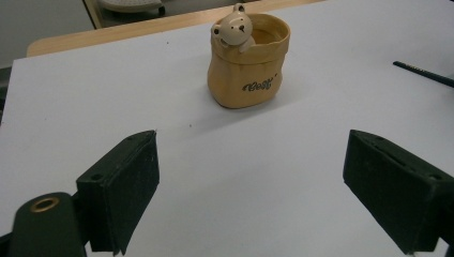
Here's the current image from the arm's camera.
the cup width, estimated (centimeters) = 7.4
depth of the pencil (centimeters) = 31.2
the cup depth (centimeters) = 21.7
